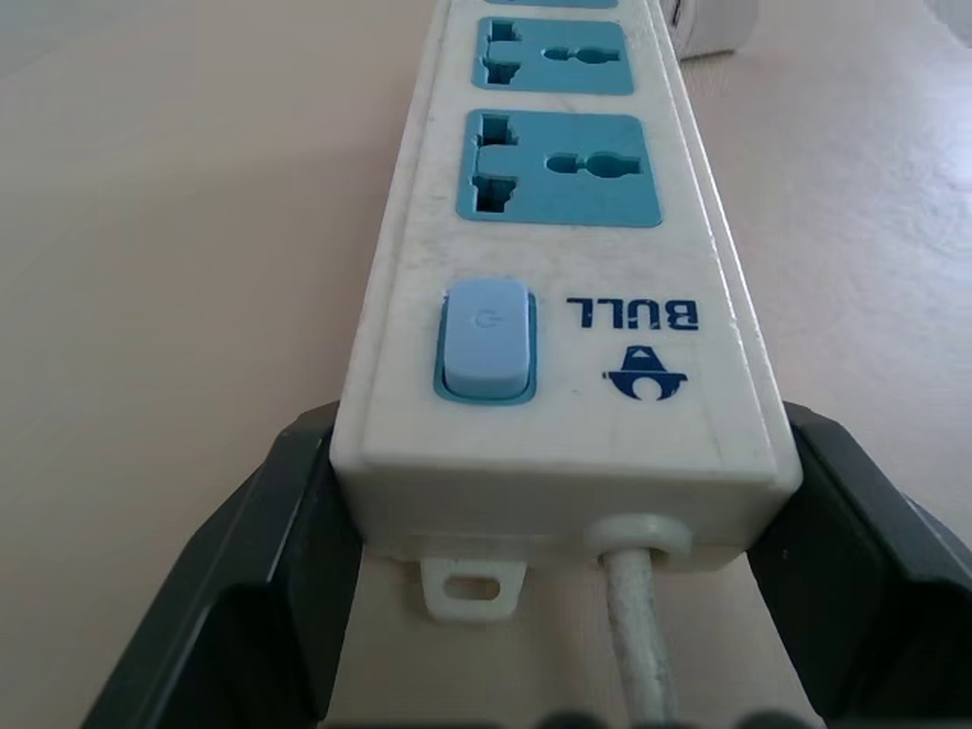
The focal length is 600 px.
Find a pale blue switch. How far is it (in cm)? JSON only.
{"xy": [486, 343], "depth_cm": 7.7}
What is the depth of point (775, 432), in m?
0.07
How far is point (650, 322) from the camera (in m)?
0.08
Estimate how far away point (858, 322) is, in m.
0.16
